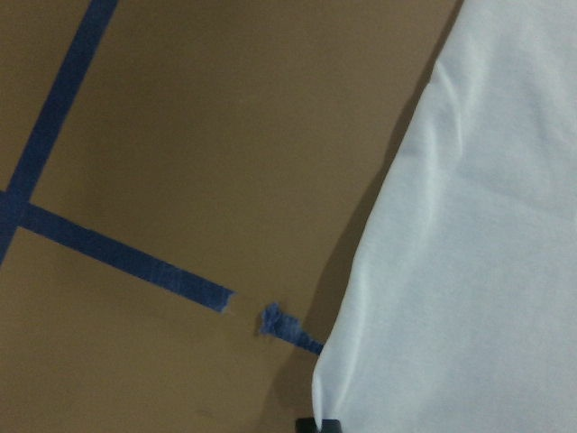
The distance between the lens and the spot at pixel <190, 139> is 16.9 cm.
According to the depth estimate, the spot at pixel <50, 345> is 16.8 cm from the camera.
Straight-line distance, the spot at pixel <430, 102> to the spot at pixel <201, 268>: 11.5 cm.
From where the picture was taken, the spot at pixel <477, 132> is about 17.1 cm away.
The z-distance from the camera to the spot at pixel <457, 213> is 17.1 cm.
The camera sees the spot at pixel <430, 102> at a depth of 17.1 cm.
